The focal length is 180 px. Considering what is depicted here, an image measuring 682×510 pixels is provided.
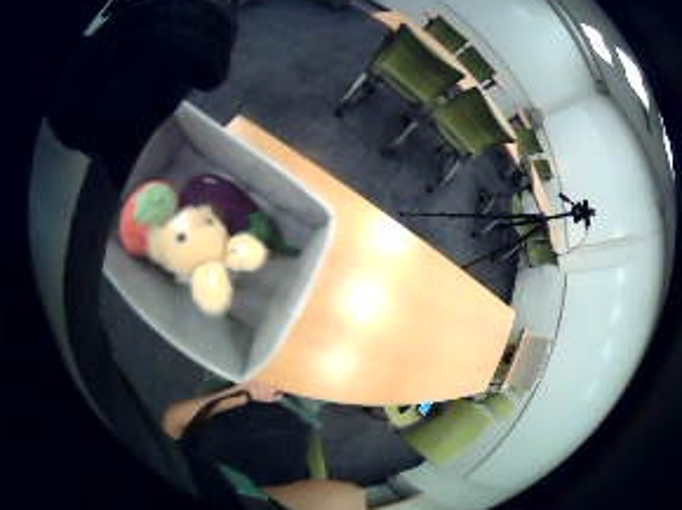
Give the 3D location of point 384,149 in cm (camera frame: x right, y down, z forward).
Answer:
(37.1, -90.9, 133.9)

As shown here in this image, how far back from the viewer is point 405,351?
0.417 meters

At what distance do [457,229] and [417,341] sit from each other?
4.741ft

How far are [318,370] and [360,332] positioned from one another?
0.421 ft

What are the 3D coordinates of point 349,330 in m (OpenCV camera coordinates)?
(0.017, 0.169, 0.382)

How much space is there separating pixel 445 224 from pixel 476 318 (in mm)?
1153

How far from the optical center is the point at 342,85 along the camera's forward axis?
1.332m

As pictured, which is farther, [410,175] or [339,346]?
[410,175]

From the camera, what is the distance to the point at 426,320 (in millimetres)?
438

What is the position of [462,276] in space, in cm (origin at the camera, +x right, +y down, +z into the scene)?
(37.3, 7.3, 48.0)

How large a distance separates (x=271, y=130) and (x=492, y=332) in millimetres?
1850

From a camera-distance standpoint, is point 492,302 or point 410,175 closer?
point 492,302

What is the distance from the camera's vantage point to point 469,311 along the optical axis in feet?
1.618

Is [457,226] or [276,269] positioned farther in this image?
[457,226]

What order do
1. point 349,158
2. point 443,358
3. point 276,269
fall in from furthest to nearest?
1. point 349,158
2. point 443,358
3. point 276,269

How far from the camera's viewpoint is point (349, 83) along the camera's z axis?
136.2cm

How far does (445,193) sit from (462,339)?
1.427 meters

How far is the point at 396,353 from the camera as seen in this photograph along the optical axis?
0.409 m

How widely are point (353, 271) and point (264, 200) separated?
232mm

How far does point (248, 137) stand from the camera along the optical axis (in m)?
0.325

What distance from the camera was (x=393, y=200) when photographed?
130.8 cm

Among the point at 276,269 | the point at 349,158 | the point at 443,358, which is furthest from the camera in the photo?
the point at 349,158

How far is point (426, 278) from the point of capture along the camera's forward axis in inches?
17.49
